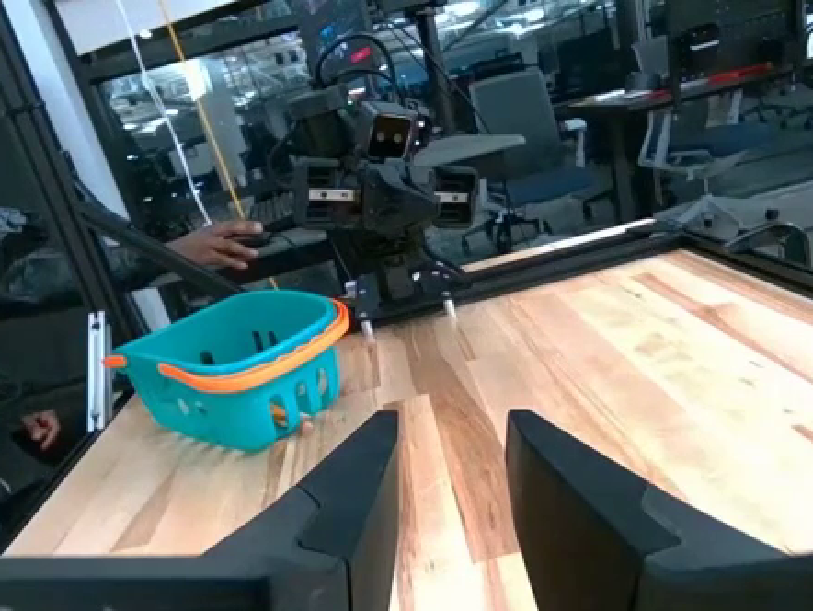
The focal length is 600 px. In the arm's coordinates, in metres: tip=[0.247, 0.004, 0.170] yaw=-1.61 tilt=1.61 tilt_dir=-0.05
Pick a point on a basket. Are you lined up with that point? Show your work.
Basket: pixel (245, 376)
Spot straight below the gripper: below the image
Gap right in the image ≈ -0.158 m
Gap up in the image ≈ 0.327 m
Image right, in the arm's axes = (cos(yaw), sin(yaw)) = (cos(-1.61), sin(-1.61)) = (-0.039, -0.999)
Image up, in the arm's axes = (-sin(yaw), cos(yaw)) = (0.999, -0.039)
Move = gap right · image right + gap up · image up = -0.158 · (-0.039, -0.999) + 0.327 · (0.999, -0.039) = (0.333, 0.145) m
Goal = tip + move = (0.247, 0.004) + (0.333, 0.145) = (0.580, 0.149) m
Distance to move = √(0.333² + 0.145²) = 0.363 m
Lined up (within 0.02 m)? 0.363 ≥ 0.02, so no
